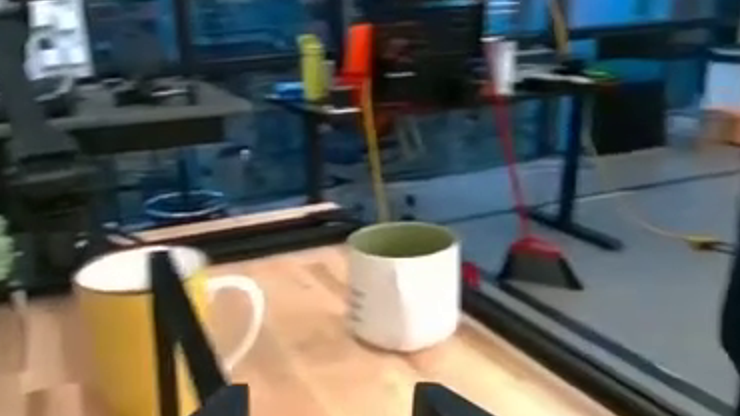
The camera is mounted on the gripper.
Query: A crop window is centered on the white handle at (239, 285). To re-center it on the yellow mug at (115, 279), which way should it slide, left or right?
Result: Left
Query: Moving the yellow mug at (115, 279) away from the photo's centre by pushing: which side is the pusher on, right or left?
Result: Right
